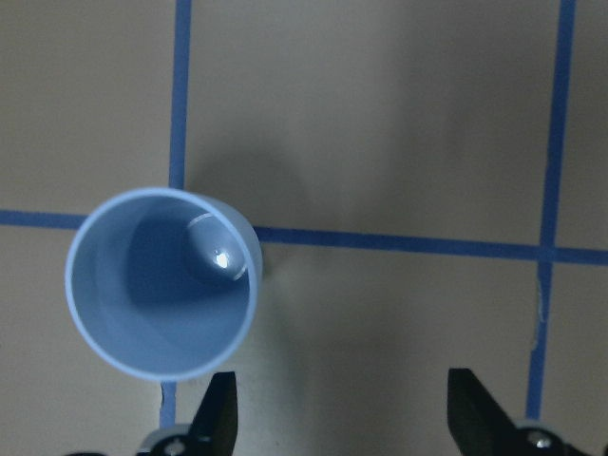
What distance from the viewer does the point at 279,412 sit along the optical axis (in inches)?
11.42

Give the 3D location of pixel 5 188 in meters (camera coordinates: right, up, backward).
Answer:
(-0.199, 0.025, -0.288)

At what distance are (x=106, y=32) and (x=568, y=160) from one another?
299 millimetres

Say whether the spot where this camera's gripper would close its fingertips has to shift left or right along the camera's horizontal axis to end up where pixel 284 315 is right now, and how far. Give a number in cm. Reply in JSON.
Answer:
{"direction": "left", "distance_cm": 2.7}

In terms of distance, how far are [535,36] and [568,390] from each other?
0.22 meters

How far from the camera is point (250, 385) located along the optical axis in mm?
290

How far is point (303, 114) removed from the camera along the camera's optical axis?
27.6cm

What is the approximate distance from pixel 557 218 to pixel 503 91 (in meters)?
0.09

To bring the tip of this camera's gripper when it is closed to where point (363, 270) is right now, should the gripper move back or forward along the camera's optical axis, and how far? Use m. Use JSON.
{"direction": "forward", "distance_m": 0.119}

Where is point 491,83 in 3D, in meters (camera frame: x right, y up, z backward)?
(0.112, 0.088, -0.268)

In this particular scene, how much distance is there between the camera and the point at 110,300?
0.708 feet

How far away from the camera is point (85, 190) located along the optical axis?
0.28 m

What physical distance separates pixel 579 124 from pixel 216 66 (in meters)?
0.23

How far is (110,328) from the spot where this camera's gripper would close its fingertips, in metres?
0.12

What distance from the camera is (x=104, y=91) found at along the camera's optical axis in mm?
279

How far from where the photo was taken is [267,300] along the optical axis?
28.5 centimetres

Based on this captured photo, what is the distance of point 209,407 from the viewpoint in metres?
0.13

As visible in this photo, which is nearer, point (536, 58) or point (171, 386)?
point (536, 58)

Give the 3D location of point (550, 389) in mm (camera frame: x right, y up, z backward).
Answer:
(154, -103, -278)

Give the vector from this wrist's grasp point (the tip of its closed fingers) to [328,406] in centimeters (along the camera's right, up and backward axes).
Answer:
(0.1, -5.9, -12.7)

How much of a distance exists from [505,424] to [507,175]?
19.2cm

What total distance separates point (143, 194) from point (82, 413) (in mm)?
176

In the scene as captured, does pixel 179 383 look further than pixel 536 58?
Yes

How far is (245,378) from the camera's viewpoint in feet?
0.95
